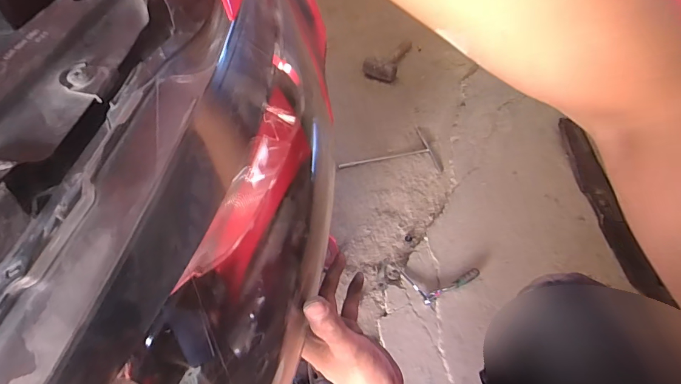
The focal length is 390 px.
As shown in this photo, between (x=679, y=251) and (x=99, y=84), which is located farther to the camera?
(x=99, y=84)

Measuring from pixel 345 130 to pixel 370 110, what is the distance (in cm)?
14.6

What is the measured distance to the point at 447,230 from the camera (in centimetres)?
102.2

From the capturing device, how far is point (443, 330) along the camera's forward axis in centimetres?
85.5

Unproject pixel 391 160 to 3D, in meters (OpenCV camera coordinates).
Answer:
(0.158, -0.098, 1.202)

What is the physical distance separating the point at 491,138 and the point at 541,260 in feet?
1.31

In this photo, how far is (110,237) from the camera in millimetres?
185

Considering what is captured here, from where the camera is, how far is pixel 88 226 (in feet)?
0.62

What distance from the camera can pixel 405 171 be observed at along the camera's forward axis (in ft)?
3.86

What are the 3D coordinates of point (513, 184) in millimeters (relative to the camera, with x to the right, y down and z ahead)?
(479, -21, 1068)

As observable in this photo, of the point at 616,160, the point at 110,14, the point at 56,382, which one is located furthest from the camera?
the point at 110,14

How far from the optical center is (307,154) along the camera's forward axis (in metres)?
0.39

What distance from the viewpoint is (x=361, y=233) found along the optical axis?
1039 mm

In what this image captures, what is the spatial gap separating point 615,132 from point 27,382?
302 millimetres

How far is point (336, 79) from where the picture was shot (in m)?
1.46

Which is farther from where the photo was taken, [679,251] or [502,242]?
[502,242]

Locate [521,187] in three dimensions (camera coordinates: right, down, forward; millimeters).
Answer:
(494, -12, 1053)

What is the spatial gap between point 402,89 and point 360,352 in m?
1.22

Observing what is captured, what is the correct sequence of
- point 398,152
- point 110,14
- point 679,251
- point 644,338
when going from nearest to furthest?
1. point 679,251
2. point 110,14
3. point 644,338
4. point 398,152

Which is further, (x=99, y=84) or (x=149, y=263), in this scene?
(x=99, y=84)

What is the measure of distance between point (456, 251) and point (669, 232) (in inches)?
31.64

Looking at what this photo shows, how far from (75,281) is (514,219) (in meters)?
1.01

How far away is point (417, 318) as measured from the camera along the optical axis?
2.884ft
